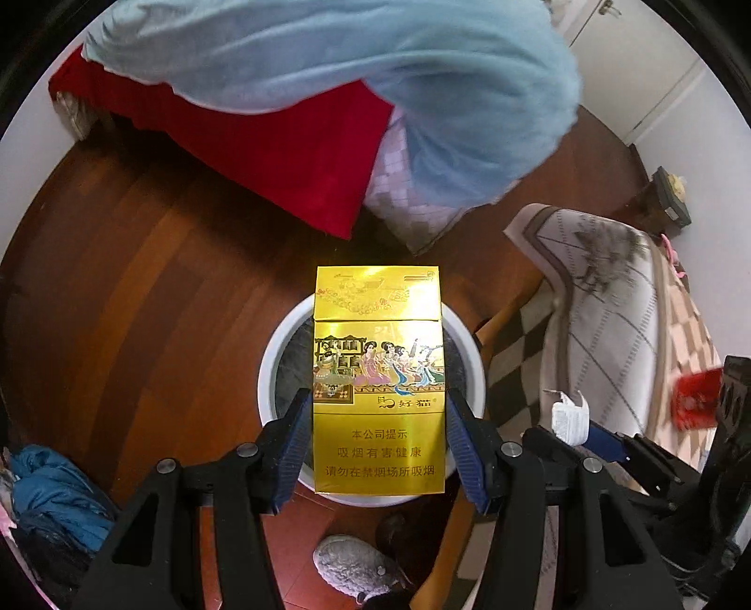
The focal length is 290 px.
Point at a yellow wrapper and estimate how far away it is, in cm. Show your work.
Location: (379, 388)
Endpoints: (314, 381), (444, 381)
Apparent span = 444 - 314 = 130 px
Real span ~ 5.3 cm
Distance = focal length * real span / apparent span = 290 * 5.3 / 130 = 11.8 cm
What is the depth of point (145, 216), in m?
0.56
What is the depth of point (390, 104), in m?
0.27
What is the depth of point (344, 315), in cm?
12.1
